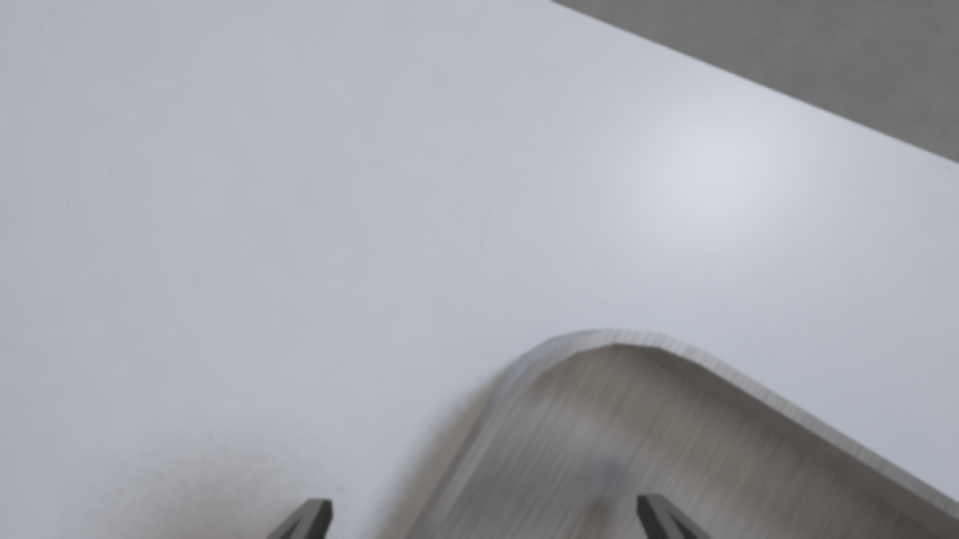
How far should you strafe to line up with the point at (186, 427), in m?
Left by 0.097 m.

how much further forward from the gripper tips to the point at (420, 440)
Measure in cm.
Approx. 2.8 cm.

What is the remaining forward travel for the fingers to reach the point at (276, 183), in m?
Approx. 0.060 m.

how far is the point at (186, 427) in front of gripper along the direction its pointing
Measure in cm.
Approx. 3.2 cm.

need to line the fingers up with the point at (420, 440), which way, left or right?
Left.

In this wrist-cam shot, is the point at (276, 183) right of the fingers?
No.

